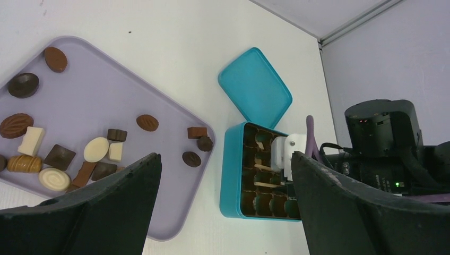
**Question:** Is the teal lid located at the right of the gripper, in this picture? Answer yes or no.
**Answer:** Yes.

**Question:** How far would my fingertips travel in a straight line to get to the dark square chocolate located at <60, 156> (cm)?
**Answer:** 26.0 cm.

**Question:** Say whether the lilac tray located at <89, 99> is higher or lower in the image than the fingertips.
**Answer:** Higher.

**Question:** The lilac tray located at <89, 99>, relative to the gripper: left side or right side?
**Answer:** Left.

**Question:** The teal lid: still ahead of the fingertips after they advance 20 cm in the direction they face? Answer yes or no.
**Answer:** Yes.

